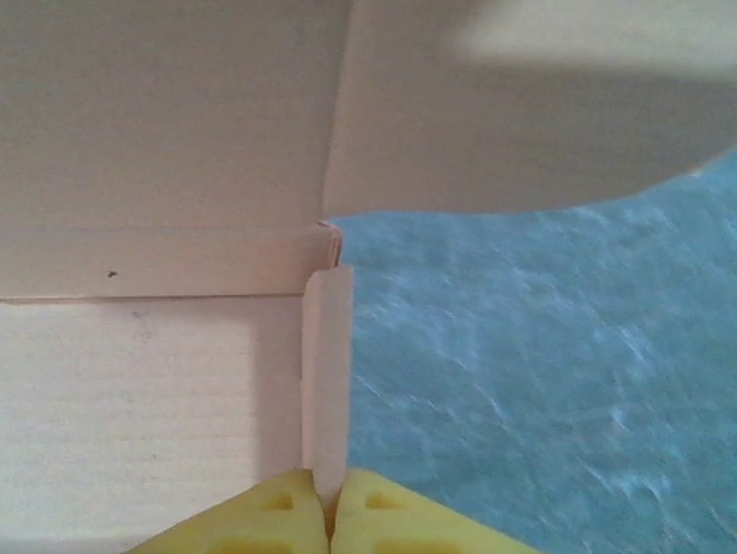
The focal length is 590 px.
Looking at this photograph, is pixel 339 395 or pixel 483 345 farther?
pixel 483 345

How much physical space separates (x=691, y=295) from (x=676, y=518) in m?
0.12

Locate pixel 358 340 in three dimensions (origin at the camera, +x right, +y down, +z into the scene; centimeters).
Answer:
(-0.5, 3.1, 28.2)

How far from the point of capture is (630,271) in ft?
1.03

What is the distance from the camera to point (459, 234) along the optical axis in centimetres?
32.4

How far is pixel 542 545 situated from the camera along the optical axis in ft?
0.77

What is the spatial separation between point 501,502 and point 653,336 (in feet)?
0.38

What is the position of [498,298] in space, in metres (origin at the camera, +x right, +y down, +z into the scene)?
(0.065, 0.011, 0.301)

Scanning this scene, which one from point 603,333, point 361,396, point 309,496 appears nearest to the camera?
point 309,496

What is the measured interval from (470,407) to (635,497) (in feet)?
0.25

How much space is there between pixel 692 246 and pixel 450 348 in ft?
0.50

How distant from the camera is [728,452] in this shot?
10.25 inches

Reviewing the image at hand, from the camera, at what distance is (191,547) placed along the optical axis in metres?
0.07

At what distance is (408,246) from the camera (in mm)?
318

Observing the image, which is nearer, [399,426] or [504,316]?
[399,426]

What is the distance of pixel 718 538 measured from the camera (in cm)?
24.0

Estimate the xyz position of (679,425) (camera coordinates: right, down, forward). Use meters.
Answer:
(0.137, 0.066, 0.267)

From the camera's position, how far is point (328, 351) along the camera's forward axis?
89mm

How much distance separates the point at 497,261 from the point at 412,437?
0.11 metres

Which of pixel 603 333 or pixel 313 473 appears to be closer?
pixel 313 473

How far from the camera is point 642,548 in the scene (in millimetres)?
236

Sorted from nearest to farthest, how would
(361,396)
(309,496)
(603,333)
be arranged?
(309,496) < (361,396) < (603,333)

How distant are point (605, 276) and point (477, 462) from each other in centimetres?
12.6
